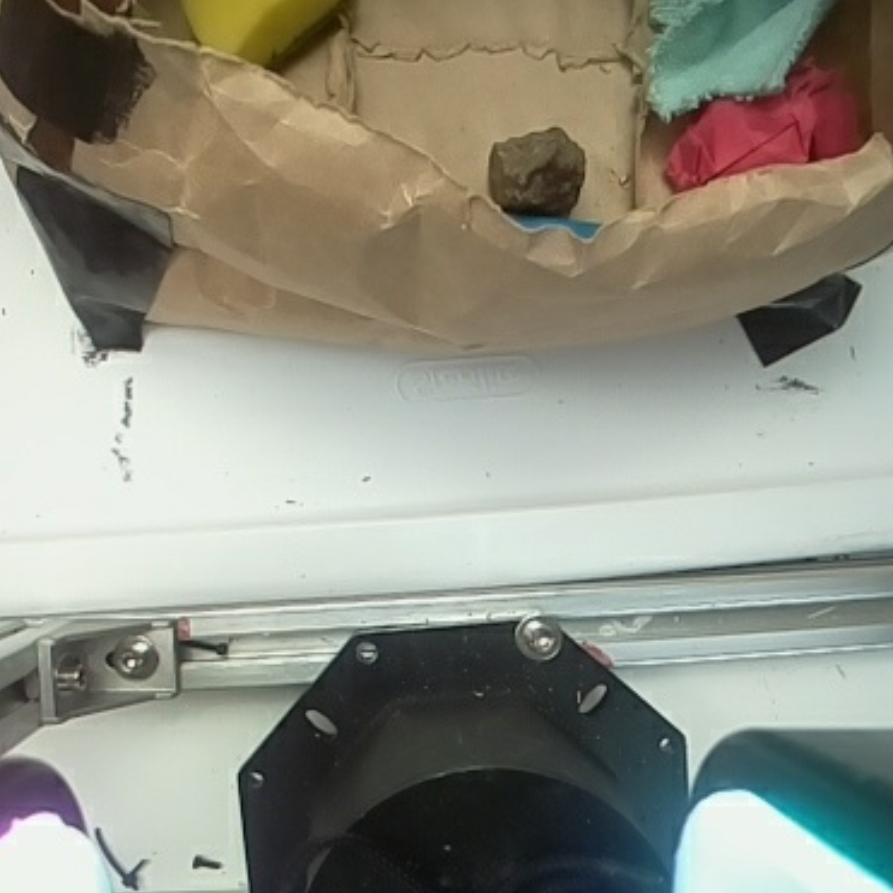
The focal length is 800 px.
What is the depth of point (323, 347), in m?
0.291
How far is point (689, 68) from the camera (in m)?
0.253
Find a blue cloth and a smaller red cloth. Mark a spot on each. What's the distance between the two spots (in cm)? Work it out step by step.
Blue cloth: pixel (735, 13), depth ≈ 24.8 cm
Smaller red cloth: pixel (800, 126), depth ≈ 22.9 cm
Difference across the image ≈ 5.0 cm
Depth difference = 24.8 - 22.9 = 1.9 cm
Distance = sqrt(difference across the image^2 + depth difference^2) = sqrt(5.0^2 + 1.9^2) = 5.3 cm
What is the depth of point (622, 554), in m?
0.284
